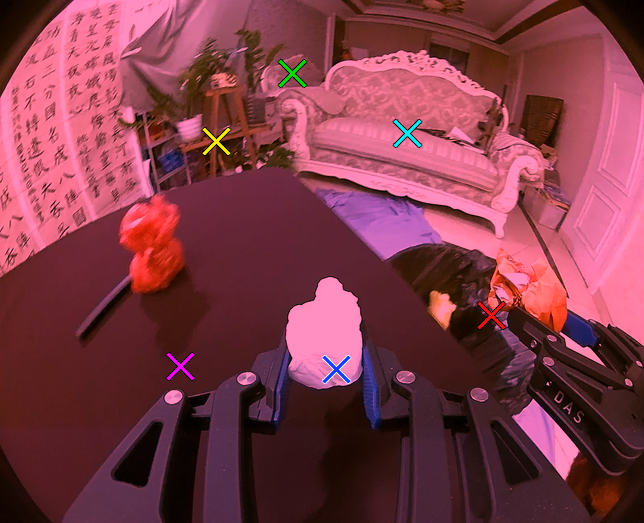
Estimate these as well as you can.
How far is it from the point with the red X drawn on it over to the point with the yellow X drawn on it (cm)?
Roughly 140.6 centimetres
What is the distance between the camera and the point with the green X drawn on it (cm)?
Roughly 255.6 centimetres
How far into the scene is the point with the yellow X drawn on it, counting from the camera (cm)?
Roughly 112.0 centimetres
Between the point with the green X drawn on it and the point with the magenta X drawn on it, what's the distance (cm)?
Roughly 369.8 centimetres
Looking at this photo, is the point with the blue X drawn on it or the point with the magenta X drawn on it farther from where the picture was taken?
The point with the magenta X drawn on it
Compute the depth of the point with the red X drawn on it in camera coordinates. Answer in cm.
Roughly 32.2 centimetres
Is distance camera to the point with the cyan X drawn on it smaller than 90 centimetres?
No
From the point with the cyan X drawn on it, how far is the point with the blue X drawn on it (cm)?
Roughly 164.3 centimetres
